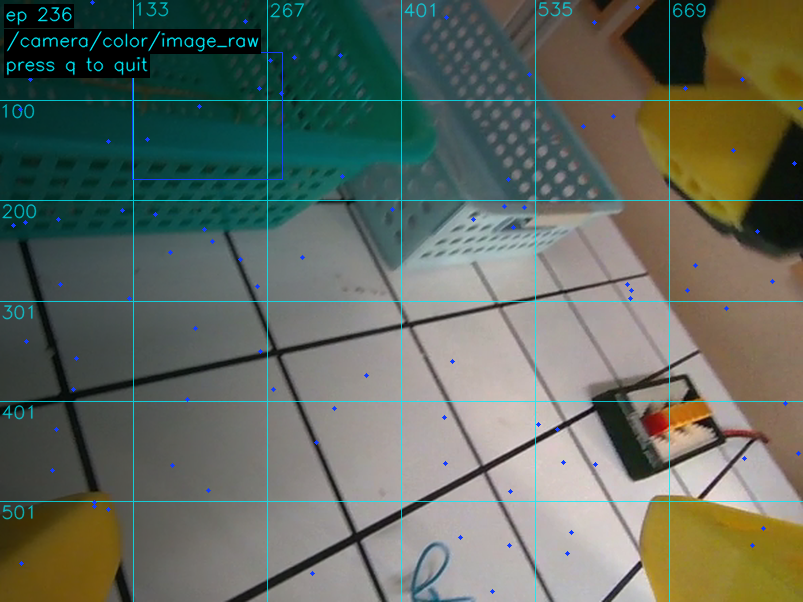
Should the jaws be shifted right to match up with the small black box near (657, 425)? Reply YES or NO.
YES
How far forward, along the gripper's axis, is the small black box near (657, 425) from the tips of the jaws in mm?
263 mm
